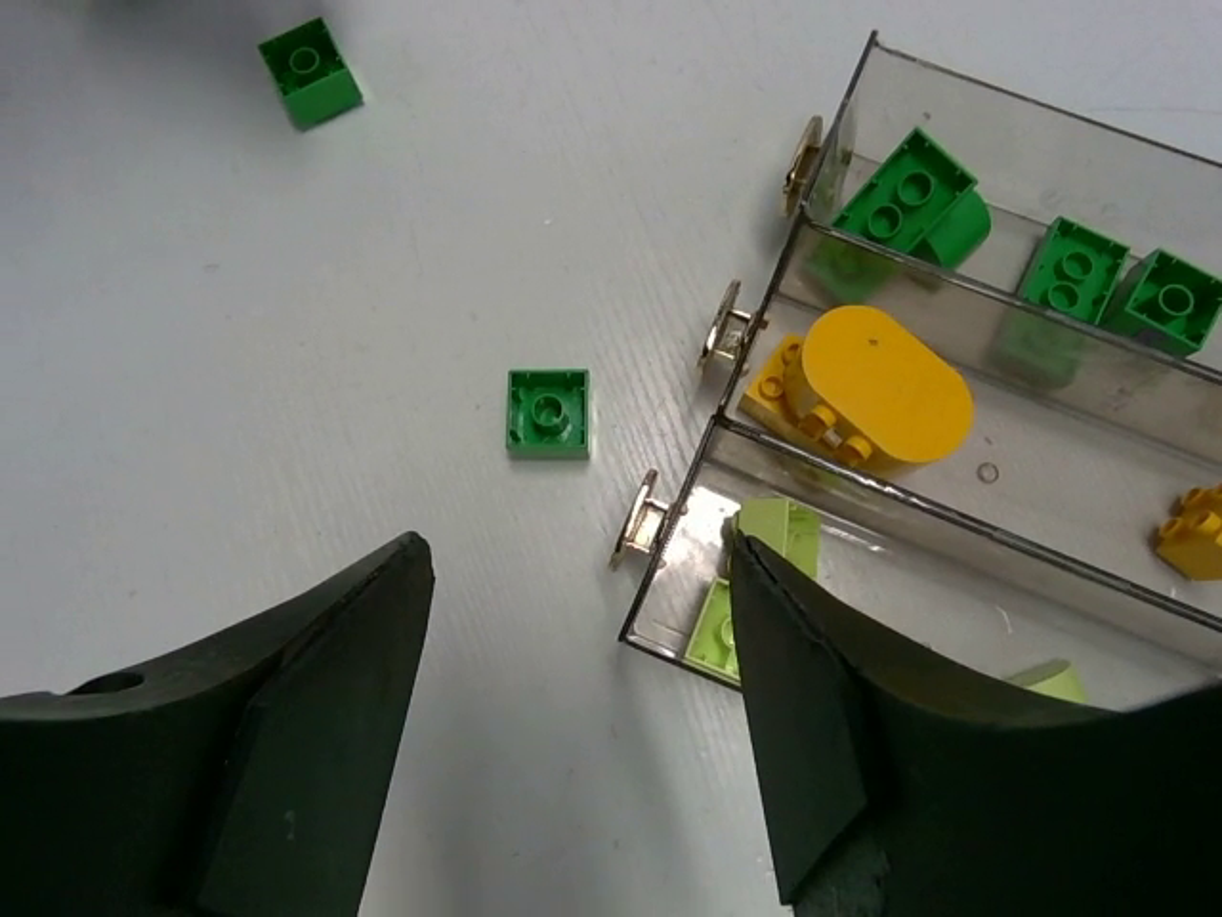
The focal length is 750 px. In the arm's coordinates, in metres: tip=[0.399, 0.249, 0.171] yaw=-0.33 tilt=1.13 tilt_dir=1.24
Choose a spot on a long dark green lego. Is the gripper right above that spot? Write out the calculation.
Long dark green lego: at (316, 85)
Going straight down, the gripper lands at: (596, 605)
Offset right in the picture ≈ -0.125 m
Offset up in the picture ≈ 0.222 m
Picture right, in the arm's axes = (cos(yaw), sin(yaw)) = (cos(-0.33), sin(-0.33)) = (0.946, -0.324)
Picture up, in the arm's axes = (-sin(yaw), cos(yaw)) = (0.324, 0.946)
Move = offset right × picture right + offset up × picture up = -0.125 × (0.946, -0.324) + 0.222 × (0.324, 0.946) = (-0.046, 0.251) m
Target = tip + move = (0.399, 0.249) + (-0.046, 0.251) = (0.353, 0.500) m
Length of the move = √((-0.046)² + 0.251²) = 0.255 m
Lined up (within 0.02 m)? 0.255 ≥ 0.02, so no
